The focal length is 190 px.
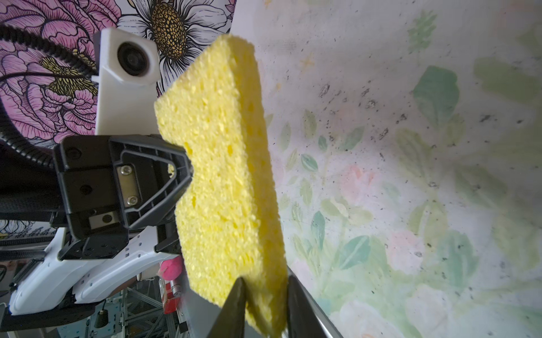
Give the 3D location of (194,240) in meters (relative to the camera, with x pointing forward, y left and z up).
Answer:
(0.117, 0.044, -0.036)

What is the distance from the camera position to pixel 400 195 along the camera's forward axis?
0.187 meters

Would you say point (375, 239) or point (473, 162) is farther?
point (375, 239)

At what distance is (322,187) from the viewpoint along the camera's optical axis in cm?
25.8

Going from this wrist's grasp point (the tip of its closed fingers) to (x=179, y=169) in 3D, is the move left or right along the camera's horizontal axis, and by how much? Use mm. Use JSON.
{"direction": "left", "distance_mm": 50}

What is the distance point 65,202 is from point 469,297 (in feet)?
1.002

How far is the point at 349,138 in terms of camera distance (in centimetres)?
23.0

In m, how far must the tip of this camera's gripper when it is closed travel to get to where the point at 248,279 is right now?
0.012

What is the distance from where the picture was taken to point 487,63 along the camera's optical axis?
0.148 meters

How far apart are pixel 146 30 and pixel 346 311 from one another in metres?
0.637

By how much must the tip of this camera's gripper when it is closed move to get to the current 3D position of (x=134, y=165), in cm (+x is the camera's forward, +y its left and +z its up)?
(4.2, 9.4, 6.0)

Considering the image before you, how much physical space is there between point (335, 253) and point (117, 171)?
238 mm

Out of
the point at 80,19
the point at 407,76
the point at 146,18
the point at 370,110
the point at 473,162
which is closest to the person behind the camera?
the point at 473,162

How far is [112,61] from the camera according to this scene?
137 mm

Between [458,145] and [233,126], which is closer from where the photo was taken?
[233,126]

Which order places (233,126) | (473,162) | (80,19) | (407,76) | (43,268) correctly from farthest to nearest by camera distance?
(80,19) → (43,268) → (407,76) → (473,162) → (233,126)

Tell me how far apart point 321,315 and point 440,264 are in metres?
0.154

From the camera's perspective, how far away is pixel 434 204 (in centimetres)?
16.8

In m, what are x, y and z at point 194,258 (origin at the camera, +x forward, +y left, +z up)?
(0.122, 0.046, -0.048)

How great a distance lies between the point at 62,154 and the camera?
0.122 meters

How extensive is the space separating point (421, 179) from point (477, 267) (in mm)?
73

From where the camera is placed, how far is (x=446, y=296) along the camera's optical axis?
6.29 inches

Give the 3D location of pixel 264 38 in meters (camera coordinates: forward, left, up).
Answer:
(0.370, 0.002, 0.258)

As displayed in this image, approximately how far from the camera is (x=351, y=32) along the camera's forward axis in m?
0.234

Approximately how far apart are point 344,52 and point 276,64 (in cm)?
13.4

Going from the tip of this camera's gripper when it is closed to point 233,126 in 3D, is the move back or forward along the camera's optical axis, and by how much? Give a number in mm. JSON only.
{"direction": "back", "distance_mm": 17}
